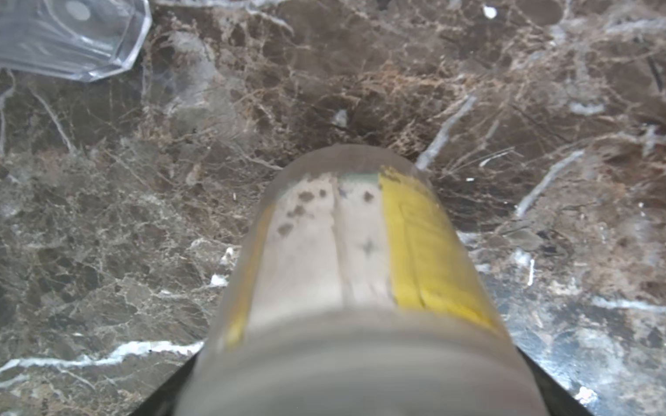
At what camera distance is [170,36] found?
0.155 metres

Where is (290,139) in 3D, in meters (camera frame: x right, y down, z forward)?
(-0.021, -0.033, 0.152)

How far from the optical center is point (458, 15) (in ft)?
0.425

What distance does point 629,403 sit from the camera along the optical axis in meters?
0.139

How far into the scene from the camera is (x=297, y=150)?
0.152m

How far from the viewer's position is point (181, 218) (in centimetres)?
16.8

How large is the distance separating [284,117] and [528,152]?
0.121 meters

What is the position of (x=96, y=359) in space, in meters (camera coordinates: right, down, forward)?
(-0.137, 0.083, 0.190)

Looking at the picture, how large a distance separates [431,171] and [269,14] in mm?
108

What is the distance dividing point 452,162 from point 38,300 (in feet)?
0.808

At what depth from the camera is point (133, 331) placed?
18.3 cm

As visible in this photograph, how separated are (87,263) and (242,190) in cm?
10.2

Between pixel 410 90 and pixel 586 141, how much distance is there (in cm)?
8.6

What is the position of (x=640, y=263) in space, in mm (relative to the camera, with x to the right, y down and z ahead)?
(149, 25, 129)

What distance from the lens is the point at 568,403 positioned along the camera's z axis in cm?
6.6

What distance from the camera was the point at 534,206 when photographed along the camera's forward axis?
0.442 feet

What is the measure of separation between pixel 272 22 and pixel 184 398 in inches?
5.77

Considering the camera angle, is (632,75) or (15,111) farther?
(15,111)

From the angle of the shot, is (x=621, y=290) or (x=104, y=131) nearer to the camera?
(x=621, y=290)

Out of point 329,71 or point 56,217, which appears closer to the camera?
point 329,71

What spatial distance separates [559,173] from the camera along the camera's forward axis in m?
0.131
